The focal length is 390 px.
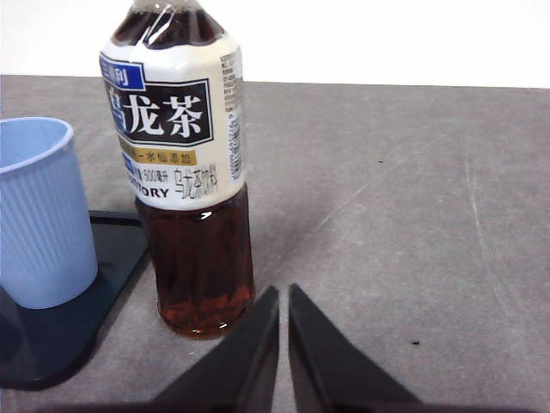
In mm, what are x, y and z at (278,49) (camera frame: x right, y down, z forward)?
(-6, -260, 648)

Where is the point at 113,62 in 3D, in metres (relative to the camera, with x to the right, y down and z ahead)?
(-0.068, -0.058, 0.157)

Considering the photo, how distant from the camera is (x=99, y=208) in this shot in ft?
1.191

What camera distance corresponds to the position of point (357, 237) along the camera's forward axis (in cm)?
32.8

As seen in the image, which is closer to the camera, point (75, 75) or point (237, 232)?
point (237, 232)

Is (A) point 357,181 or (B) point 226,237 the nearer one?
(B) point 226,237

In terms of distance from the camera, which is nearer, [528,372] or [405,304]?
[528,372]

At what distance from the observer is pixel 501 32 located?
60.2cm

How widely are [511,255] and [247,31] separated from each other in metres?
0.518

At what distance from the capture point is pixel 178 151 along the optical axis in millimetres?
171

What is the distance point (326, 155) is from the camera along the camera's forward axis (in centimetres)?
45.1

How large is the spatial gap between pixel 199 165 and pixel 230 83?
1.54 inches

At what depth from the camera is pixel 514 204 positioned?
36.8 centimetres

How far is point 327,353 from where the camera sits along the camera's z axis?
81 millimetres

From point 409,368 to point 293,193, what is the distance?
7.90 inches

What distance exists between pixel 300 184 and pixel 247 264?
6.76 inches

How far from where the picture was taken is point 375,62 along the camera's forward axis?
0.646m
